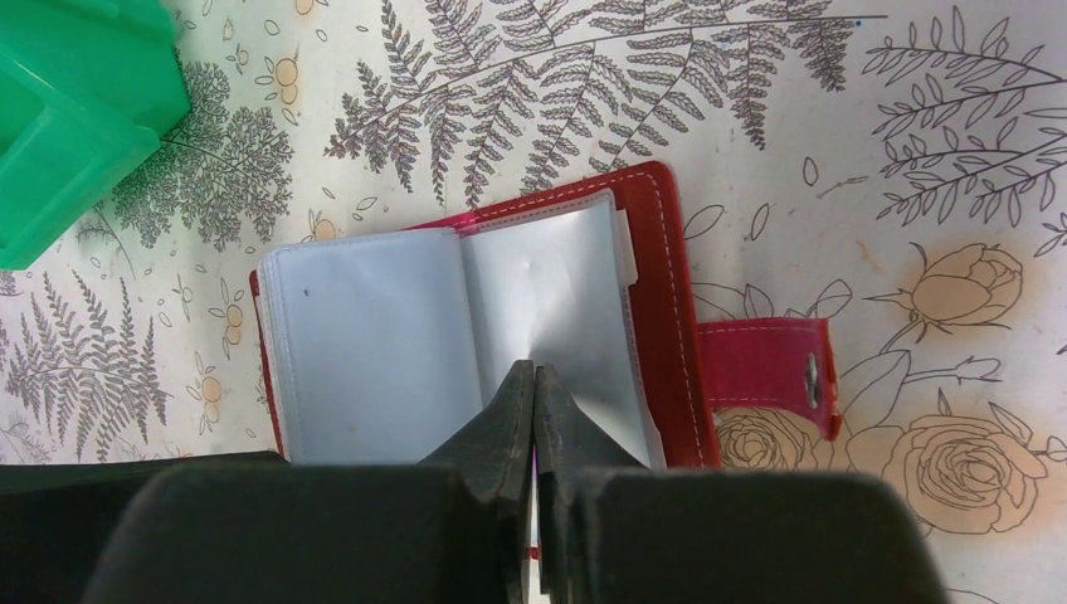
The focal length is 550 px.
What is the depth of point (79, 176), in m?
0.197
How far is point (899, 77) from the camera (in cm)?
11.4
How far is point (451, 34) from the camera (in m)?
0.162
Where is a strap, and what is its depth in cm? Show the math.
Pixel: (765, 355)
Endpoints: (703, 386), (836, 376)
Size in pixels = √((836 - 703)² + (386 - 376)²) = 133 px
True size ≈ 3.0 cm
Distance from the camera = focal length · true size / size in pixels = 550 · 3.0 / 133 = 12.4 cm
